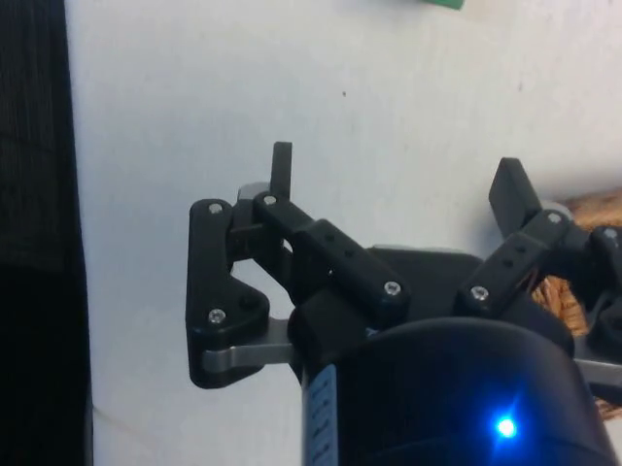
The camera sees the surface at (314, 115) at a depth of 40 centimetres.
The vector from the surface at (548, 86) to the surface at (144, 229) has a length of 30 centimetres.
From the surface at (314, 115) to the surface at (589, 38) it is 18 centimetres.
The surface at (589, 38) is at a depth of 37 centimetres.
